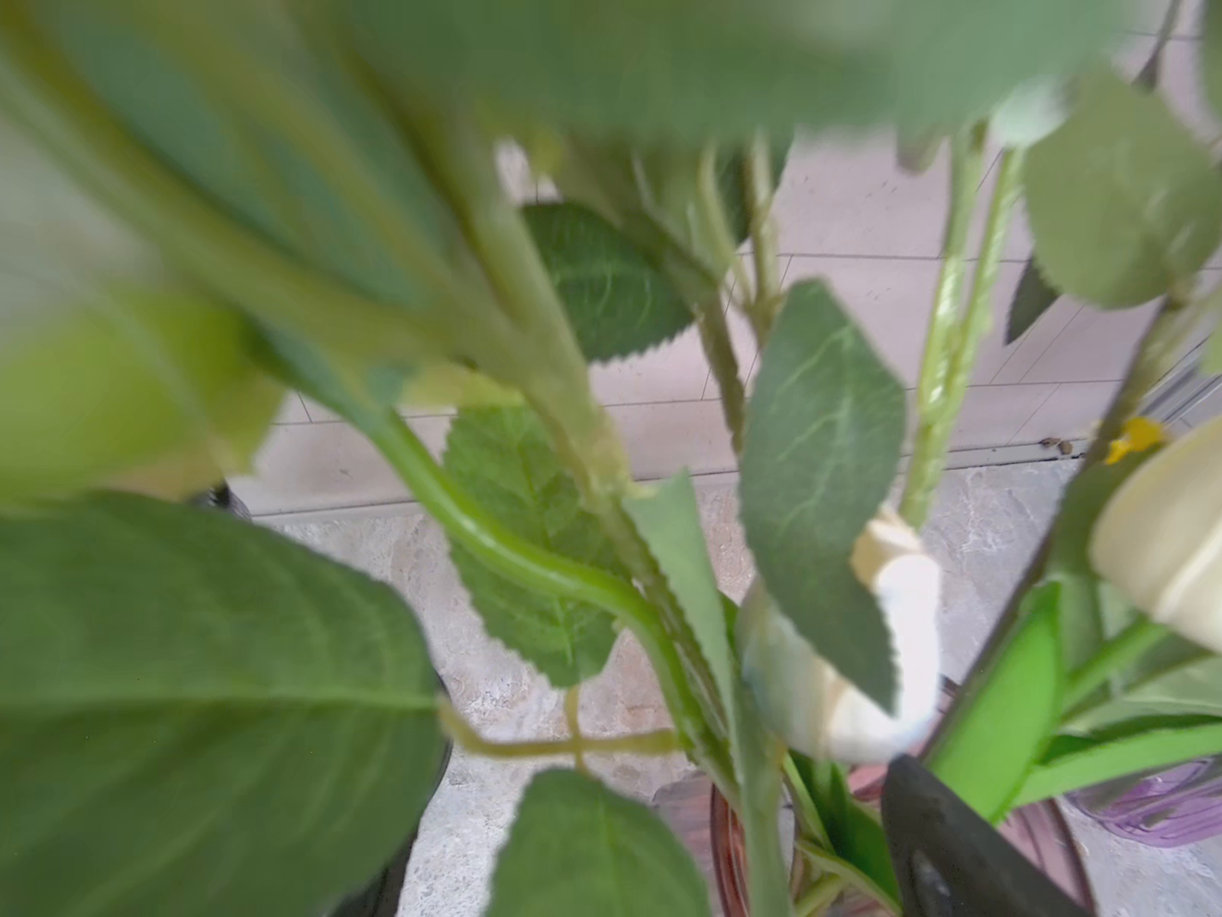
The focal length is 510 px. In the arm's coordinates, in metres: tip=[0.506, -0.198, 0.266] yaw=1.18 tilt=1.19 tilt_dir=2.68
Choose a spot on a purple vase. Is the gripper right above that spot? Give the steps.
Purple vase: at (1183, 804)
Spot straight below the gripper: (582, 893)
Error right in the image ~ 0.347 m
Error up in the image ~ 0.036 m
Image right, in the arm's axes = (cos(yaw), sin(yaw)) = (cos(1.18), sin(1.18)) = (0.381, 0.925)
Image up, in the arm's axes = (-sin(yaw), cos(yaw)) = (-0.925, 0.381)
Move = error right * image right + error up * image up = 0.347 * (0.381, 0.925) + 0.036 * (-0.925, 0.381) = (0.099, 0.335) m
New position = tip + move = (0.506, -0.198) + (0.099, 0.335) = (0.605, 0.137) m
Length of the move = sqrt(0.099**2 + 0.335**2) = 0.349 m
Lined up (within 0.02 m)? 0.349 >= 0.02, so no
